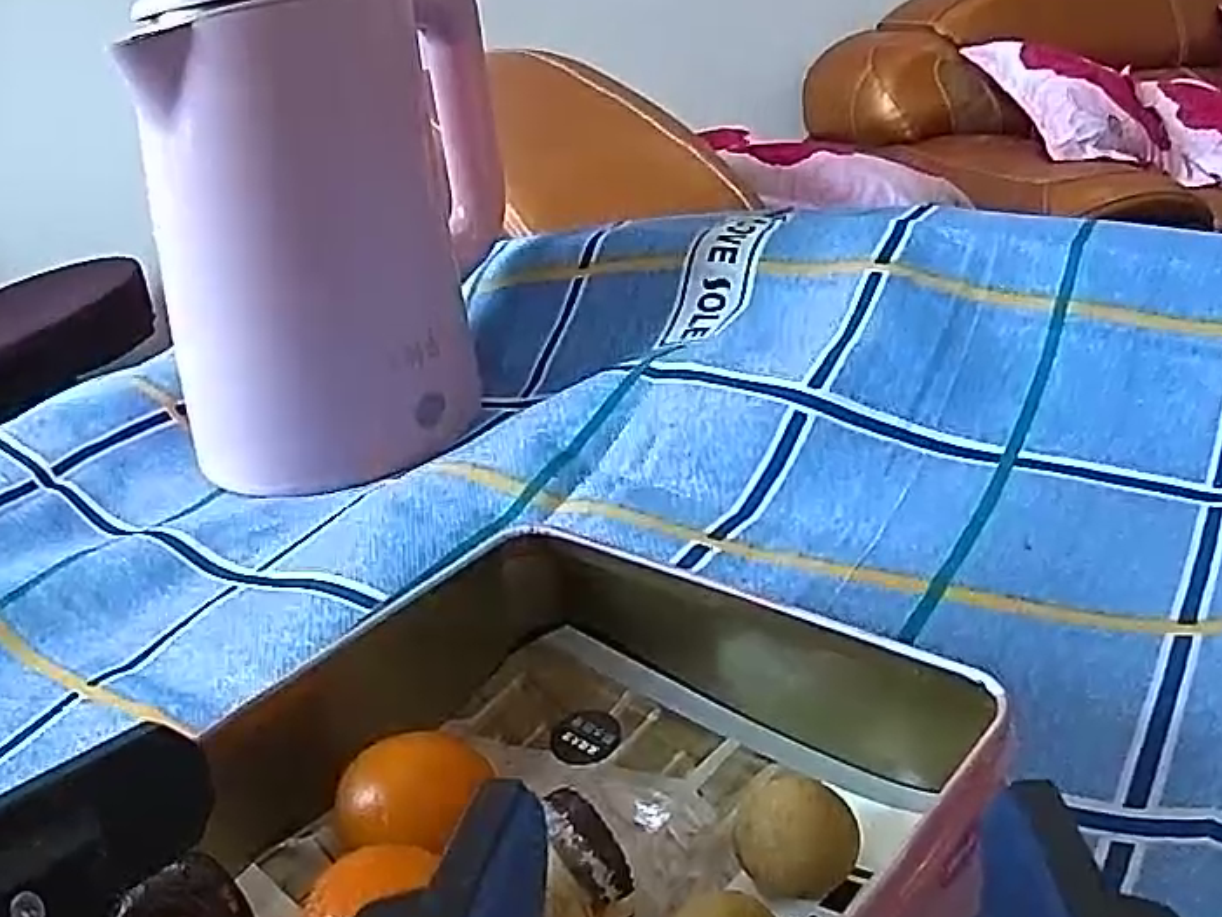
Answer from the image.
> Keeping the pink kettle at pixel [325, 225] where it is, which way must the small brown-green round fruit at pixel [799, 839] be moved to reach it, right or left? Format: JSON
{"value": "left"}
> Does sliding the small brown-green round fruit at pixel [799, 839] across to the pink kettle at pixel [325, 225] bring it closer to the camera or take it farther from the camera? Format: JSON
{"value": "farther"}
> can you tell me if the small brown-green round fruit at pixel [799, 839] is down or up from the pink kettle at pixel [325, 225] in the picture? Format: JSON
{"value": "down"}
> Assess: is the small brown-green round fruit at pixel [799, 839] too wide for a finger spread of 5 centimeters? Format: JSON
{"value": false}
